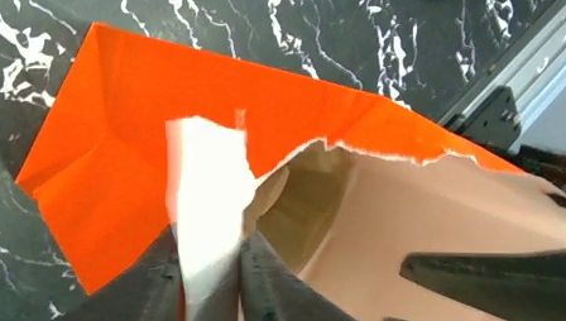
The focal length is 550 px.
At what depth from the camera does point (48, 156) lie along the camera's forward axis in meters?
0.308

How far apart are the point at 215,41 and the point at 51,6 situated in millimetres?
114

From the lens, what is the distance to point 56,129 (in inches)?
12.24

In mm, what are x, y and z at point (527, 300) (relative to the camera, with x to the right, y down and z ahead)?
(73, 42, 172)

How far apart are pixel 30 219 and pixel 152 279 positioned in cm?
27.0

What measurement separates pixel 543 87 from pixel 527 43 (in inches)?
2.67

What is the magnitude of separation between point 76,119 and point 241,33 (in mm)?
140

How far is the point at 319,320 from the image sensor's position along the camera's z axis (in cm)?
8.0

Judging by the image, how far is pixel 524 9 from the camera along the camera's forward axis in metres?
0.596

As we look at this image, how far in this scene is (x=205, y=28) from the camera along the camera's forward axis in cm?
37.3

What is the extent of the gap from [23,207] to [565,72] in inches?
24.17

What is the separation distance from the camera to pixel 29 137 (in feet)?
1.041

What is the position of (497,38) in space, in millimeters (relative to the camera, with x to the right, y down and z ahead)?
(214, -123, 577)

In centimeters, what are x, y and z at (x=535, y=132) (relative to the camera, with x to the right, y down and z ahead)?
(28.9, -3.3, 66.6)

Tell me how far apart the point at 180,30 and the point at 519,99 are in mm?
420

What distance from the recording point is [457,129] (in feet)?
1.847

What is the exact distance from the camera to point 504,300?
0.178 m

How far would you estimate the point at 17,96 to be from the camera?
0.307m
